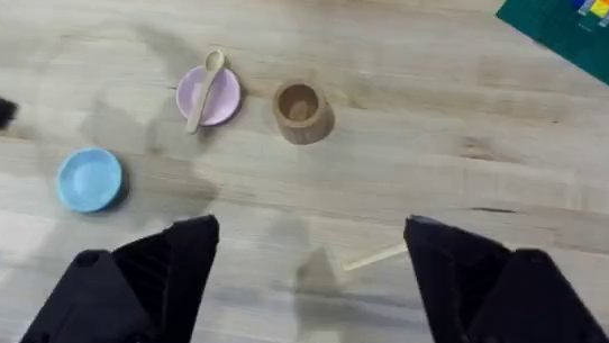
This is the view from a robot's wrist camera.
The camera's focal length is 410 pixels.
The range from the camera to the small round light-blue plate @ [89, 178] is 0.498 metres.
The true width of the small round light-blue plate @ [89, 178] is 0.079 metres.
The z-distance from the camera to the container @ [301, 111] is 0.478 metres.
